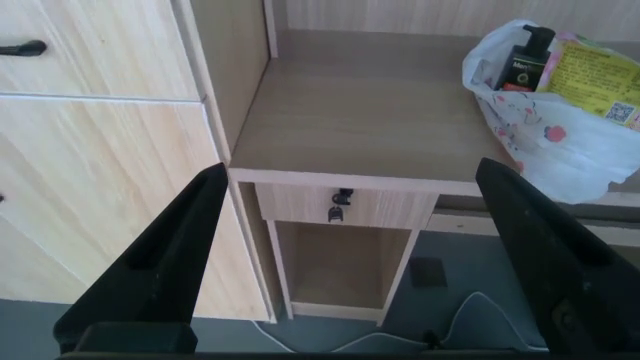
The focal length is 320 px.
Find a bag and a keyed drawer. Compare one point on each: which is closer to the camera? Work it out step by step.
Bag: at (574, 151), depth ~ 37.5 cm
Keyed drawer: at (292, 203), depth ~ 53.1 cm
Compare the depths: 37.5 < 53.1
Answer: bag
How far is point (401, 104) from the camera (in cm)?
56.4
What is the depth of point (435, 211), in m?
0.533
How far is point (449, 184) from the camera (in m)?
0.458
